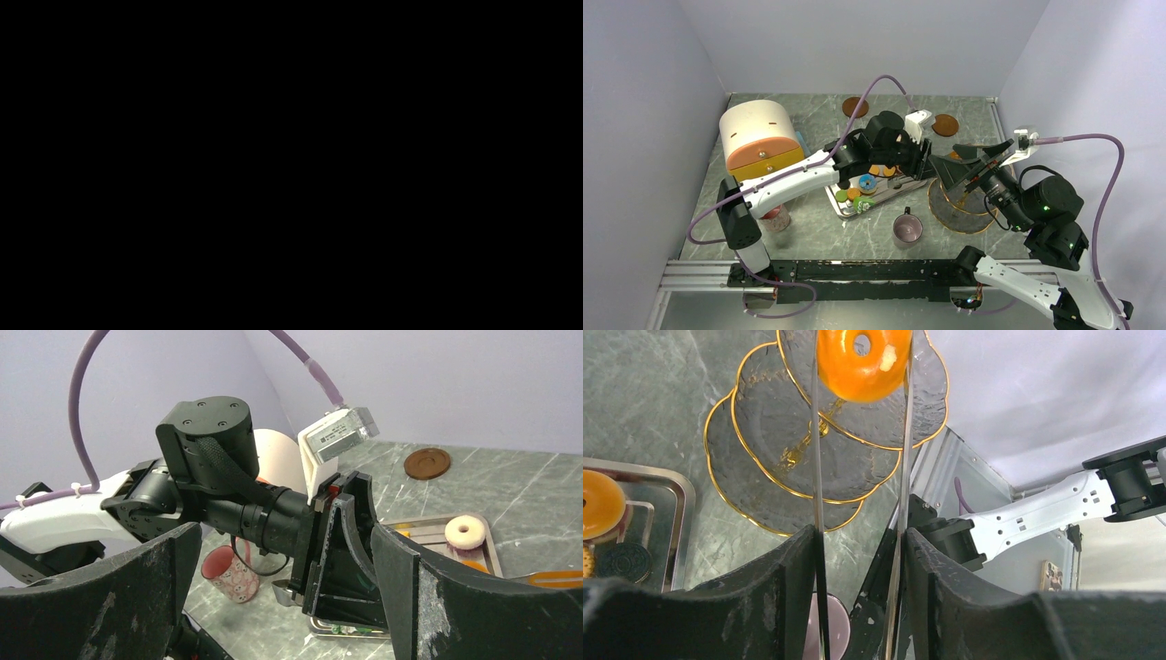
**Which is closer to where the photo was taken from, the spot at <1073, 583> or the steel tray seen at <679, 485>?**
The steel tray seen at <679, 485>.

**What is the depth value of the spot at <645, 641>, in cm?**
4.0 centimeters.

**I want to know how far the spot at <945, 576> is from the camera. Use cm.**
8.5 centimeters.

**Could you check which is nearer to the camera, the spot at <759, 493> or the spot at <658, 561>?**
The spot at <658, 561>.

